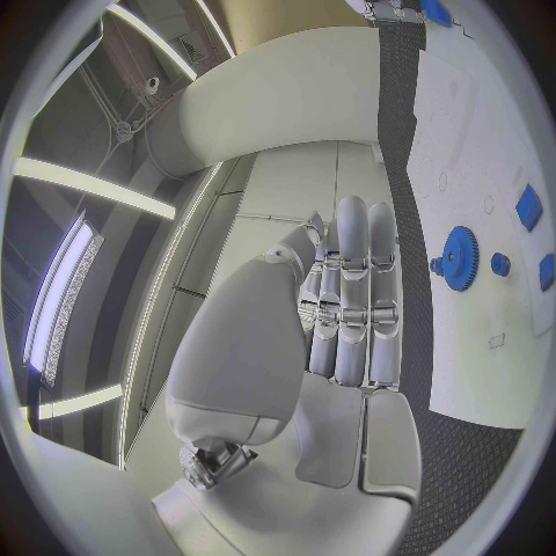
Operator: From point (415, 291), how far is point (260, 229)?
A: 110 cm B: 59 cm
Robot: A
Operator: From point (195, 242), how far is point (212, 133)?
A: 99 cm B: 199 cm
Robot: A
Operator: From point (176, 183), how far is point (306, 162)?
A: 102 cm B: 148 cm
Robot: B
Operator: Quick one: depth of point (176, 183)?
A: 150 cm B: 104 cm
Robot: A
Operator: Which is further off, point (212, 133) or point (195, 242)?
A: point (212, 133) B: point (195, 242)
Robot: B
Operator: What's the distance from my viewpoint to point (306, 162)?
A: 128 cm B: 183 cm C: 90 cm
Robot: A
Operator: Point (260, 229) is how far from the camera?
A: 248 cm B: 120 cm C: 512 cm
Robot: B
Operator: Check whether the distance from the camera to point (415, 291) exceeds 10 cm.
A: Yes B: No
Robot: A
